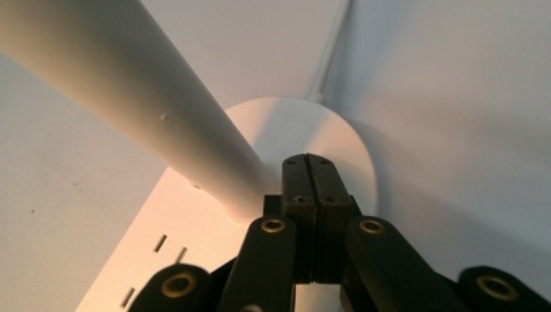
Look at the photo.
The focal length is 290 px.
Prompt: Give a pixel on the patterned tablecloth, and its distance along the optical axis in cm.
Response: not in the image

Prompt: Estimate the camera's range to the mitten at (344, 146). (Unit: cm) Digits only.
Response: mitten not visible

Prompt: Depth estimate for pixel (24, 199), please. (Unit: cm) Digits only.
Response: 21

